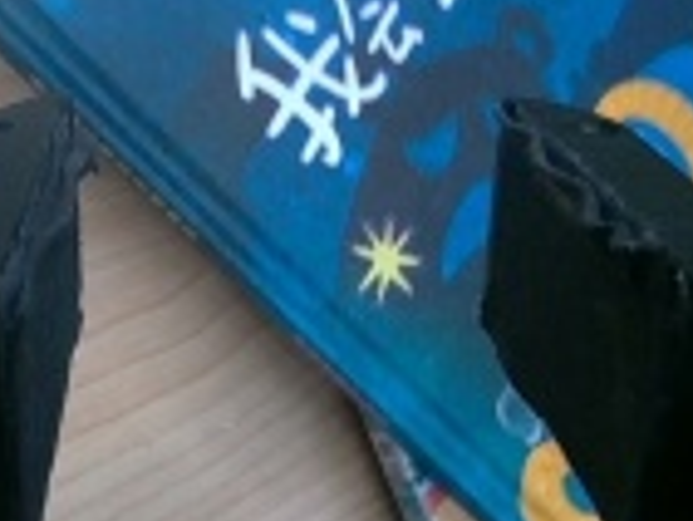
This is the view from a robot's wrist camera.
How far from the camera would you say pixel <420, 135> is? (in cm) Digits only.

24.8

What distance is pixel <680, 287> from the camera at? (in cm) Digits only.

7.9

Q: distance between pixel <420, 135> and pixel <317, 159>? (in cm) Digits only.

2.8

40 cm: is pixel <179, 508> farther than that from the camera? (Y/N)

N.

